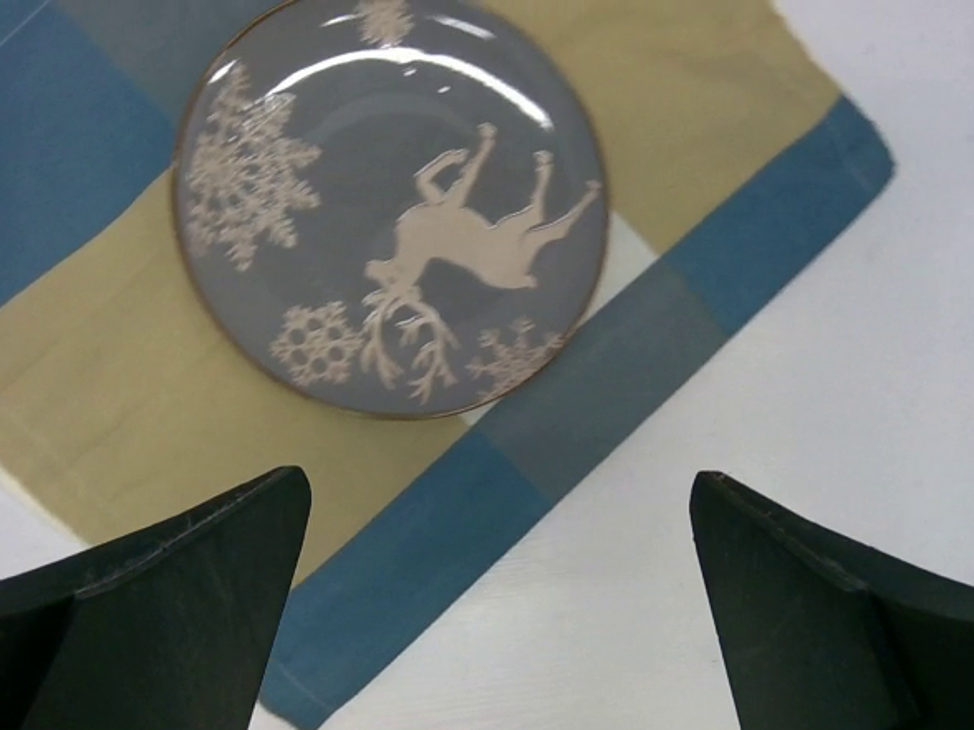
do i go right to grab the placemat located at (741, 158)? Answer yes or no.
yes
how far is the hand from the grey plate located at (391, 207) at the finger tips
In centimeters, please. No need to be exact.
about 22 cm
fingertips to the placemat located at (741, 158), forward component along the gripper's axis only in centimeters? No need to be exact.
about 26 cm
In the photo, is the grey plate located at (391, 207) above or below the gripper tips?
above
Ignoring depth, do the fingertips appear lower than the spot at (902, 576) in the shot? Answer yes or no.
no
